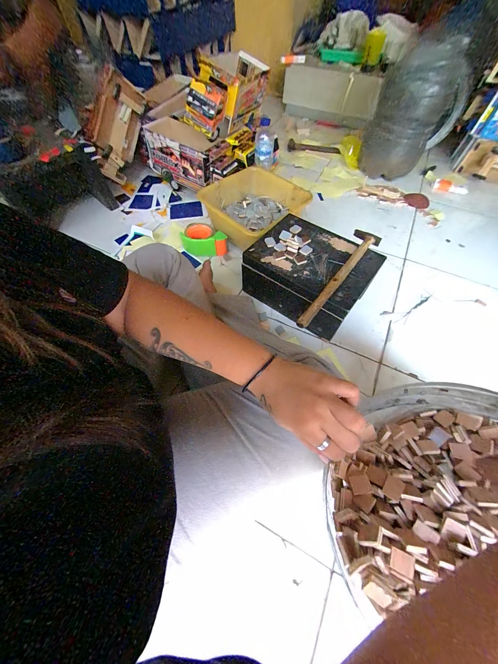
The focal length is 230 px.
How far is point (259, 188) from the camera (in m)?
0.68
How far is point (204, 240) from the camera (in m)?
0.71
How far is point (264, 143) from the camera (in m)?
0.73
